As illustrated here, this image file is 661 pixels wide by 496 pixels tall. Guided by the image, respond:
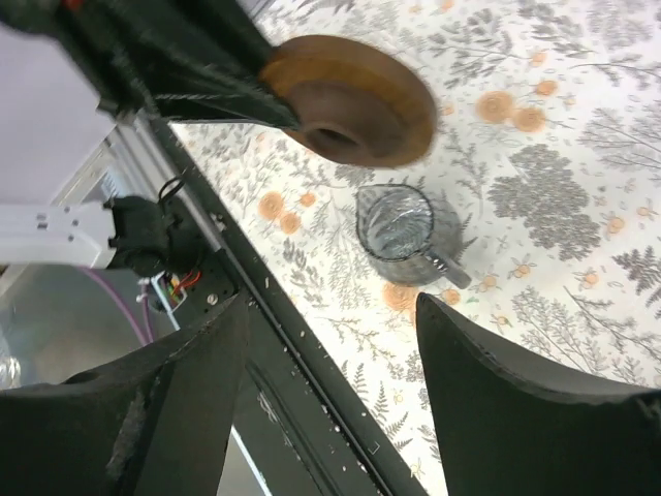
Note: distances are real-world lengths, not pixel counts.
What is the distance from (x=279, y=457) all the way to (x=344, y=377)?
12.8 cm

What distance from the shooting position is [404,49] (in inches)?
20.31

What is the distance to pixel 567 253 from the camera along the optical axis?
40.7cm

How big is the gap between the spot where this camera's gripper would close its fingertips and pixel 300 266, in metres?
0.378

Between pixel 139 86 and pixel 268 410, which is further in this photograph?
pixel 268 410

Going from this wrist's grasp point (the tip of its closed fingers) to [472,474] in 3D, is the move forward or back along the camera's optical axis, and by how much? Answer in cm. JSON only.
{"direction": "back", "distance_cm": 6.0}

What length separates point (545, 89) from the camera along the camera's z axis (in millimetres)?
440

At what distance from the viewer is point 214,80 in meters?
0.192

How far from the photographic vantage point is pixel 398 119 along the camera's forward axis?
0.193 meters

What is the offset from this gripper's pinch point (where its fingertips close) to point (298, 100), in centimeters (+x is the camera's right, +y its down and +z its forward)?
(-1.7, -9.7, 5.9)

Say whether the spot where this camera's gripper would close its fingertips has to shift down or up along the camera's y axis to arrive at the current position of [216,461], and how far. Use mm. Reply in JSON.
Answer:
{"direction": "down", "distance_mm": 38}

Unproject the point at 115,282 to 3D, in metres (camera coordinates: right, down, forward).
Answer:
(-0.356, 0.049, 0.652)

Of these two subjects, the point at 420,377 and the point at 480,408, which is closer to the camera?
the point at 480,408

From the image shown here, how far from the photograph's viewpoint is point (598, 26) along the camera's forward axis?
43.0 centimetres

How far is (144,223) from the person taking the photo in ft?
1.560

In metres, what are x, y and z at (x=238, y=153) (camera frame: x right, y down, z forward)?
(-0.142, -0.146, 0.595)

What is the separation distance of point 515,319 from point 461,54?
12.53 inches

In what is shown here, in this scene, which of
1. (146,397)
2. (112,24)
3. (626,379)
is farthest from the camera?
(626,379)

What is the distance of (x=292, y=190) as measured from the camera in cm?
54.7

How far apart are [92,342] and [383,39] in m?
0.637

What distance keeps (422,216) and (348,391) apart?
0.730 feet

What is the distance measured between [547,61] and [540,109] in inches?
2.21

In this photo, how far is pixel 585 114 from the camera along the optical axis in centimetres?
42.1

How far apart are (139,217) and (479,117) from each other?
1.358 feet

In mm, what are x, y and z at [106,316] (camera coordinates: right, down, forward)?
(-367, 104, 647)

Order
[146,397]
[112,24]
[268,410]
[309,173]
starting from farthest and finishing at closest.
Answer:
[309,173], [268,410], [112,24], [146,397]
